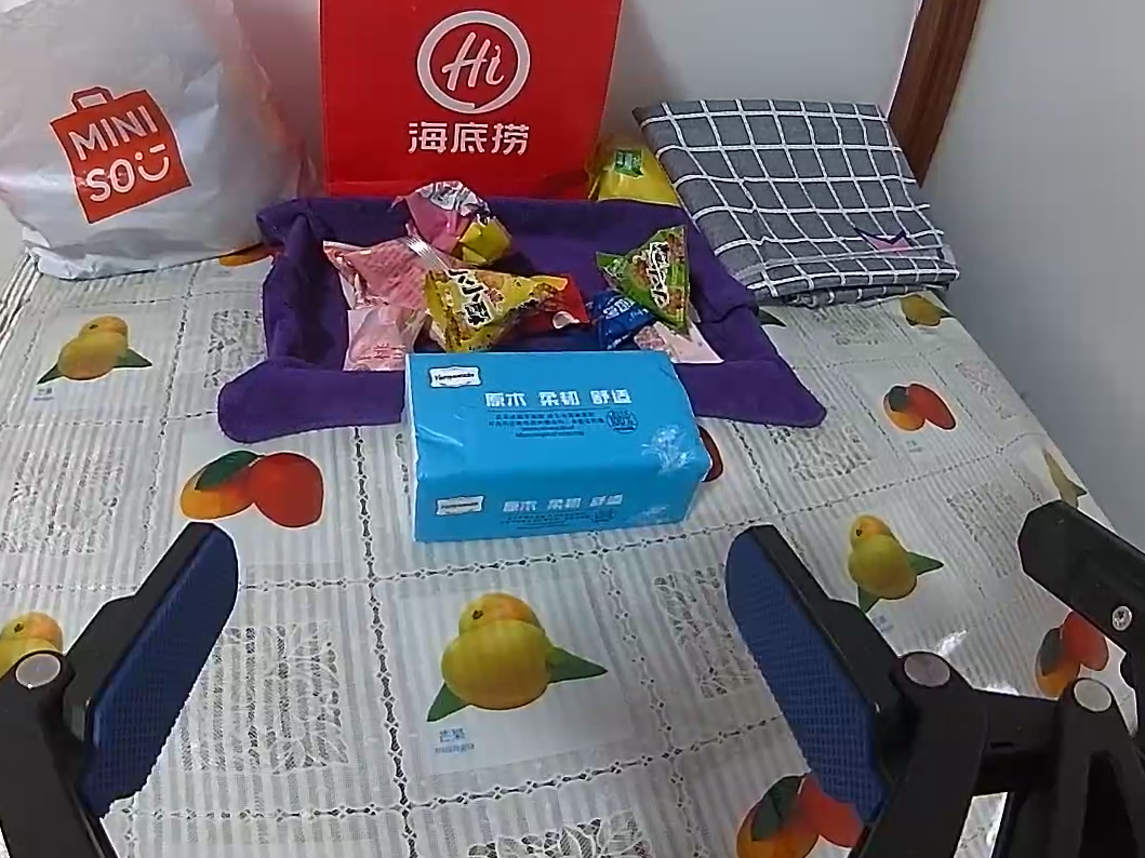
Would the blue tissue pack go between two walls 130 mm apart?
yes
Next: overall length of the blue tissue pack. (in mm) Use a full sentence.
The length of the blue tissue pack is about 149 mm.
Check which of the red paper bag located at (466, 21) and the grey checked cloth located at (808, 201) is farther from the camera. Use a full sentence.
In terms of distance to the camera, between the red paper bag located at (466, 21) and the grey checked cloth located at (808, 201) the larger belongs to the grey checked cloth.
